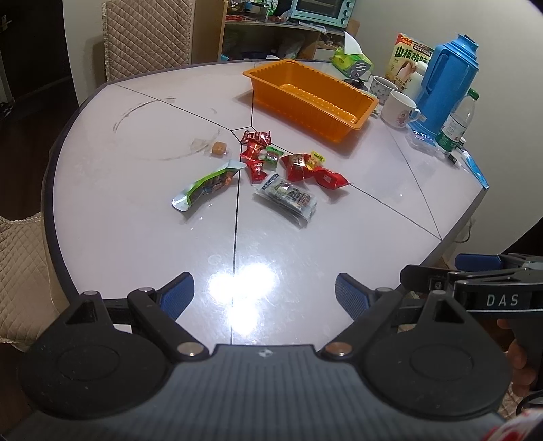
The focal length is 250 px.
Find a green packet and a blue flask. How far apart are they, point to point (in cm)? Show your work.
Green packet: pixel (221, 178), depth ≈ 35.2 cm
Blue flask: pixel (453, 68), depth ≈ 45.6 cm
Gap in the image plane ≈ 67.2 cm
Depth gap = 45.6 − 35.2 = 10.4 cm
Distance = √(gap in the image plane² + depth gap²) = √(67.2² + 10.4²) = 68.0 cm
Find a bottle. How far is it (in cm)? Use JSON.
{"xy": [461, 115], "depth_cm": 47.2}
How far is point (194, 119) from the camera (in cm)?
46.7
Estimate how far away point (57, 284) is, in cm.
23.5
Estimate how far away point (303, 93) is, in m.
0.62
